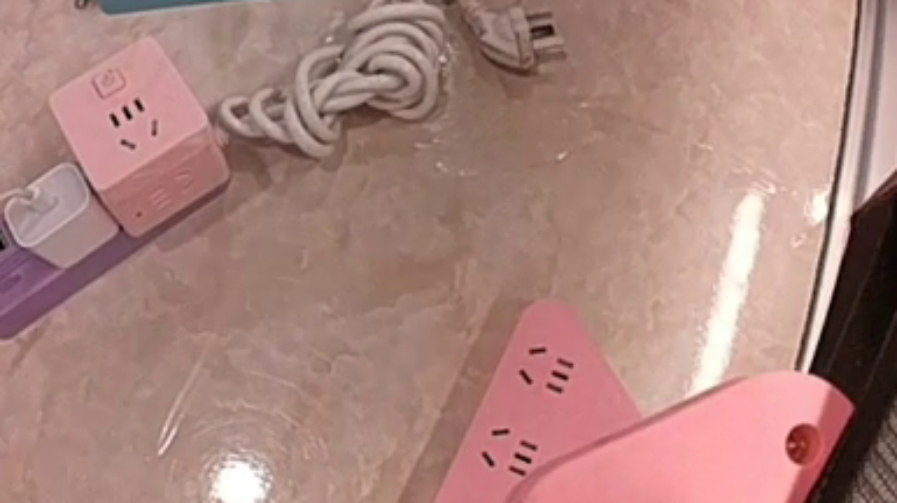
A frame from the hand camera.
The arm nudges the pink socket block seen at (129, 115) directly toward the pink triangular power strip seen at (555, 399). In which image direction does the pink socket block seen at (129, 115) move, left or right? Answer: right
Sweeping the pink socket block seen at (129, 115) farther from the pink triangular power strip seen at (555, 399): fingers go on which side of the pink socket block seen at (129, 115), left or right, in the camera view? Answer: right
